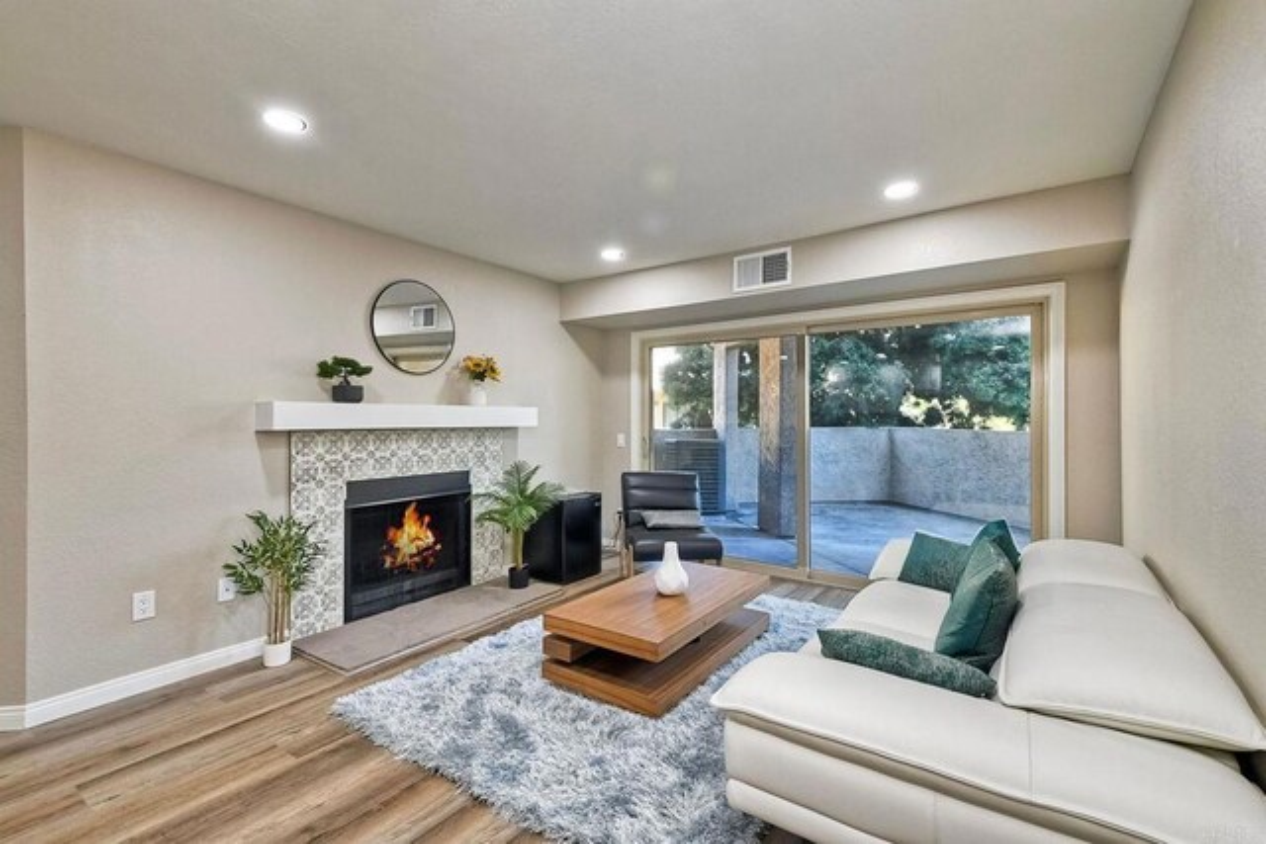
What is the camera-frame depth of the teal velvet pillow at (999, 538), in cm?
249.8
